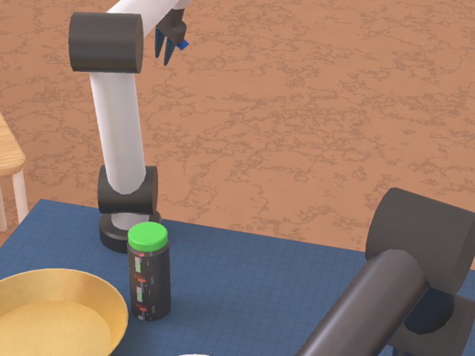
**What margin of depth does point (83, 202) have over point (429, 255)?**
That's about 1.99 m.

**Tell me how far into the scene the jar at (149, 271) sits, measured from the camera.**
1.19 m, roughly.

**Compared with point (128, 204), is point (104, 6) closer to the camera? (yes/no)**
no

